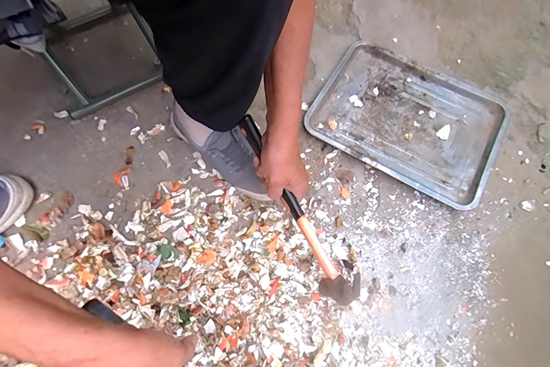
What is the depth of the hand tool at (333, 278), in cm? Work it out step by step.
Edges: (238, 123), (358, 297)
Physical size across the line of sight ≈ 33.0 cm
Apparent size = √((358 - 238)² + (297 - 123)²) = 211 px
Focal length ≈ 290 px
Distance from the camera = focal length · physical size / apparent size = 290 · 33.0 / 211 = 45.4 cm
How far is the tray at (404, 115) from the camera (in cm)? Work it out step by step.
Edges: (326, 80), (492, 164)
Physical size across the line of sight ≈ 41.7 cm
Apparent size = √((492 - 326)² + (164 - 80)²) = 186 px
Distance from the camera = focal length · physical size / apparent size = 290 · 41.7 / 186 = 65.0 cm
